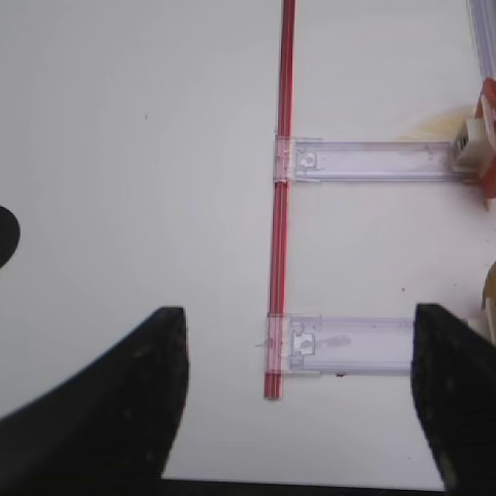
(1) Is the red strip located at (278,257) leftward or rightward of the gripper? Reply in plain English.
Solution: I'd say left.
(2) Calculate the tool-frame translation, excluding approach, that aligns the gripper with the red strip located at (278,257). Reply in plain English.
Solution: You'd move 12mm left and 84mm down.
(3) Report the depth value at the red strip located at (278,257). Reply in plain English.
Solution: Roughly 361mm from the viewpoint.
